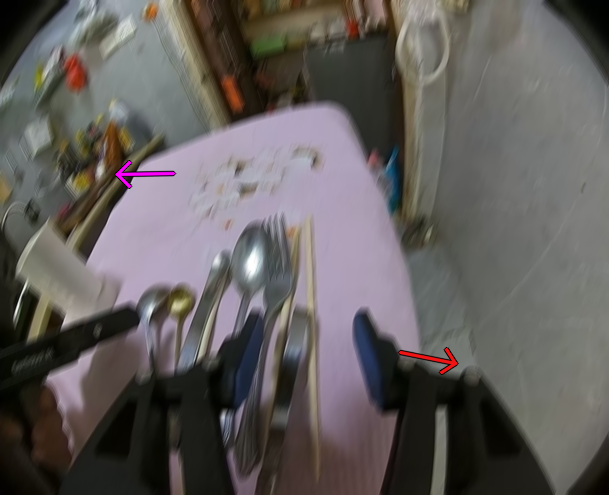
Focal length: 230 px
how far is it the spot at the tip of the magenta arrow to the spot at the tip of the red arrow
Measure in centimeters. ~134 centimeters
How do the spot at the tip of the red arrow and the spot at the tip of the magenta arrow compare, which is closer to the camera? The spot at the tip of the magenta arrow is closer to the camera.
